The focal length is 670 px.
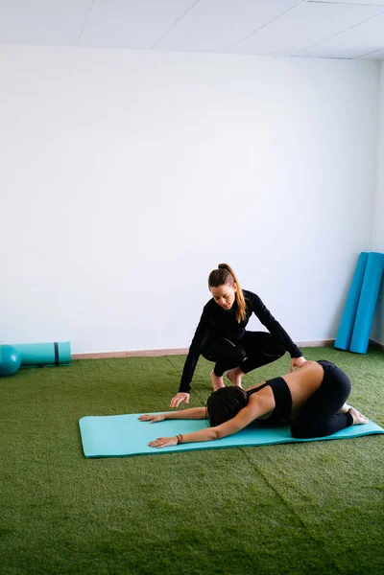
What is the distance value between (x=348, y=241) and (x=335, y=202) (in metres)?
0.36

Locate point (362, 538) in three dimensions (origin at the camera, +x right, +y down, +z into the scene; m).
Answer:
(0.67, 0.98, 2.63)

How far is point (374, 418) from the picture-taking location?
402 centimetres

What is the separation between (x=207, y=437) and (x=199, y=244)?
7.27 feet

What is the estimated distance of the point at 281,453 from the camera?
347 cm

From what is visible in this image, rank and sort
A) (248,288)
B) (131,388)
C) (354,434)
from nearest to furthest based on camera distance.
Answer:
(354,434) < (131,388) < (248,288)

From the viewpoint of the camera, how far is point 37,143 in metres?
5.00

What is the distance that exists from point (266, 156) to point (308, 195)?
1.65 ft

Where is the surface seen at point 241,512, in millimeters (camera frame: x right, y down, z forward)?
(209, 951, 2836)

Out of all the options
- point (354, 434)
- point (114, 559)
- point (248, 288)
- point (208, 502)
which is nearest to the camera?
point (114, 559)

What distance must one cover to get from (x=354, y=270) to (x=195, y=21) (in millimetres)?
2620

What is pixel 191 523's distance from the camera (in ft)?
8.98

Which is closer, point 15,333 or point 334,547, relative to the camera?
point 334,547

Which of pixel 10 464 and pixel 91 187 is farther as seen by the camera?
pixel 91 187

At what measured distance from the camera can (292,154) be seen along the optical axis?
5.56 m

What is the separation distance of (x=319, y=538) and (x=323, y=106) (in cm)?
389

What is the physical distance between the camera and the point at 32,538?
2.60m

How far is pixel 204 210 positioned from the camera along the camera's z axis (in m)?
5.43

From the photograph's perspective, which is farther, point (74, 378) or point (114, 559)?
point (74, 378)

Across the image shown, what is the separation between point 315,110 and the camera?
5.55 m

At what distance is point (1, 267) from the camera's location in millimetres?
5039

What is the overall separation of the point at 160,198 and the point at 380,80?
213 centimetres

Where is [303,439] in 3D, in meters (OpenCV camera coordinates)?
(0.61, 0.82, 3.63)
